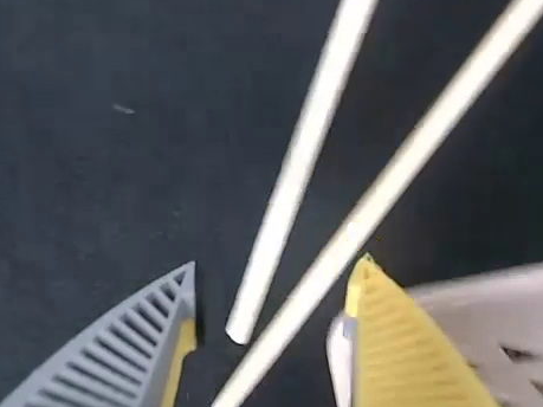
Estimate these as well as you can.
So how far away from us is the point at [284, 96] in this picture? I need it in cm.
15.0 cm
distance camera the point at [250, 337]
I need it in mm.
173 mm
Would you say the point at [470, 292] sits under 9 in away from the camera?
yep
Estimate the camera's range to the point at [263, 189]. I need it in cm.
15.7 cm
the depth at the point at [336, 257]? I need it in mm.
167 mm
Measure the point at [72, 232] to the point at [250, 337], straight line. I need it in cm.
6.5 cm
